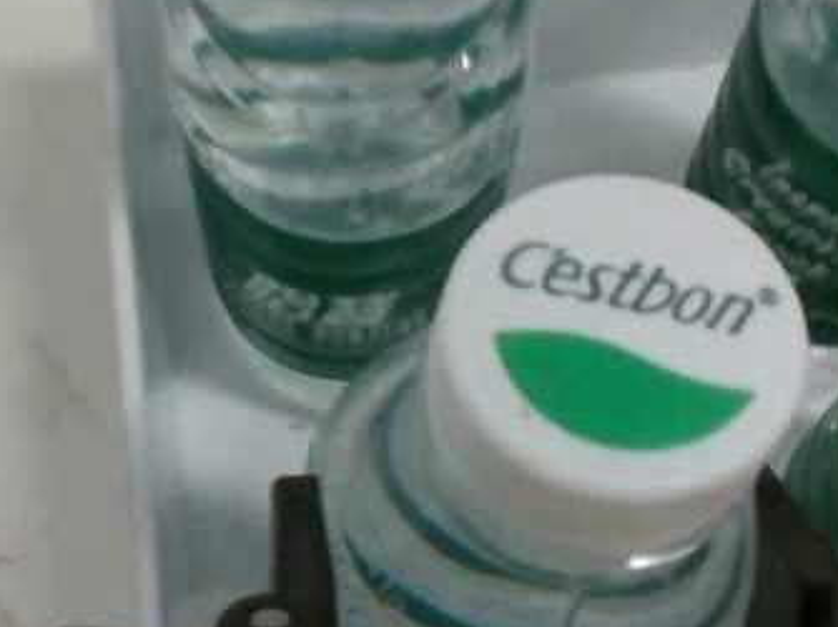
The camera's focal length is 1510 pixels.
### What's the depth to the cap at pixel (615, 362) in inches?
~5.5 inches

### width of the cap at pixel (615, 362) in inches?
~1.4 inches

